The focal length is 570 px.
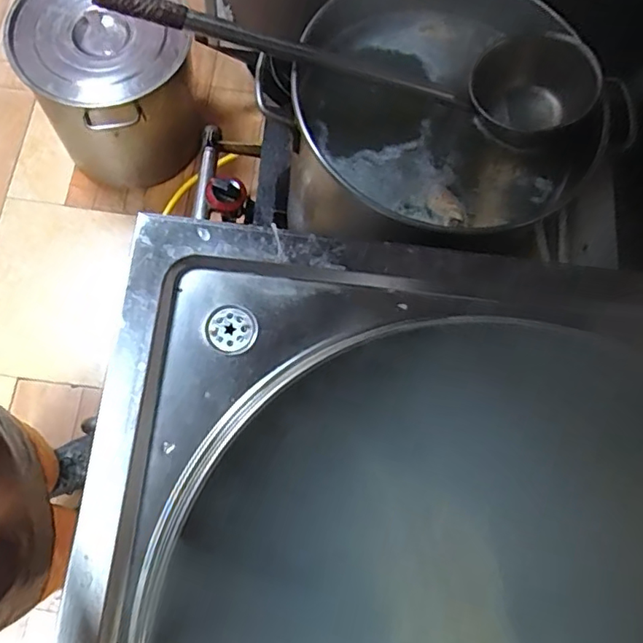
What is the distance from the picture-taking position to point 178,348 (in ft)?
1.596

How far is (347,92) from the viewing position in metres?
0.695

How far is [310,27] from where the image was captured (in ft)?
2.364

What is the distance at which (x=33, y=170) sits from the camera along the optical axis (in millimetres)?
1415

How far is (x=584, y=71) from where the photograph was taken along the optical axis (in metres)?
0.723

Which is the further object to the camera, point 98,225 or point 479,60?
point 98,225

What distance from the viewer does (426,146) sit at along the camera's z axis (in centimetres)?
73.2

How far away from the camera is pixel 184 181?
139.0cm

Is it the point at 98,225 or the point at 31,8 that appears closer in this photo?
the point at 31,8

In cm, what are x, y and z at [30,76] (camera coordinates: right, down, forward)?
(-59.2, -49.8, 110.0)

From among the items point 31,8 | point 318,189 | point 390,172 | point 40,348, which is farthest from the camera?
point 40,348

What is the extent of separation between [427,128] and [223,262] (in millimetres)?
373

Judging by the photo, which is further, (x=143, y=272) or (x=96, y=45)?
(x=96, y=45)

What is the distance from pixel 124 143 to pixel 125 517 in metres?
1.033

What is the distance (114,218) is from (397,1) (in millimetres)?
890

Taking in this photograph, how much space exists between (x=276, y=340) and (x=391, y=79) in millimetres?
413

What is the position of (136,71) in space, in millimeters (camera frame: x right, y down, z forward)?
(-379, -515, 1125)

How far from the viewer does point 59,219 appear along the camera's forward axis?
4.592 feet

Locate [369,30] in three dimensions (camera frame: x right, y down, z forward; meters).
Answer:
(0.066, -0.401, 0.777)

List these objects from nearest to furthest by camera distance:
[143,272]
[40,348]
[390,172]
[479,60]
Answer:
1. [143,272]
2. [390,172]
3. [479,60]
4. [40,348]

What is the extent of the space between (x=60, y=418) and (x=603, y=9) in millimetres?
1296

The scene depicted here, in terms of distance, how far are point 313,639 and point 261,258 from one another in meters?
0.433

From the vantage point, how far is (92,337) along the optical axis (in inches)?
52.61
